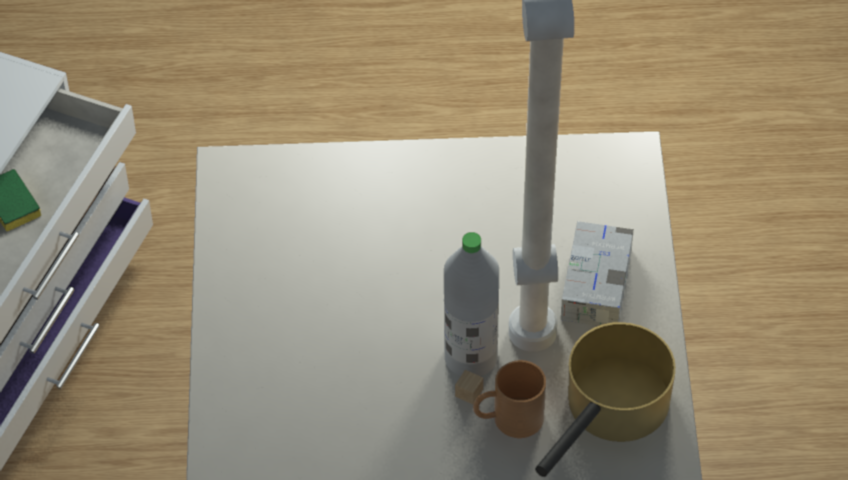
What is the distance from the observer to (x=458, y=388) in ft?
12.700

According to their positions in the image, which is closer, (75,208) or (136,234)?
(75,208)

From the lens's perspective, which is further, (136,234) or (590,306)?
(136,234)

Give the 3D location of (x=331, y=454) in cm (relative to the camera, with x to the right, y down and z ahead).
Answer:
(-14.8, 34.2, 382.9)

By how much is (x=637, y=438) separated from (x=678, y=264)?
119.3 centimetres

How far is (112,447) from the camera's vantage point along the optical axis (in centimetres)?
472.2

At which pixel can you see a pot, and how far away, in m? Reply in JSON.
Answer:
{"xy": [615, 387], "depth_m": 3.897}

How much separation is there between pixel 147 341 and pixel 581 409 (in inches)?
52.70

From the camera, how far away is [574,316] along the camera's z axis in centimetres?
397.0

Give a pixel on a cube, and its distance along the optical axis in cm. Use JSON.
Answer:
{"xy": [469, 387], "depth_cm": 386.4}

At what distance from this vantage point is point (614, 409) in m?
3.762

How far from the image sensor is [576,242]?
13.163ft

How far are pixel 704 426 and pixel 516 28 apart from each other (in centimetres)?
112.8

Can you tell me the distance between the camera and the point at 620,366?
12.869 ft

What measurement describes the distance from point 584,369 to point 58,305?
1200 millimetres

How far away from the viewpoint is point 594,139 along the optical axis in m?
4.227

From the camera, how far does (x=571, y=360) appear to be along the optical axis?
3.835 meters

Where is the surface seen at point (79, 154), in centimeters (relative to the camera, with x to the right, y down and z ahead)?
(-67.0, -16.6, 466.6)
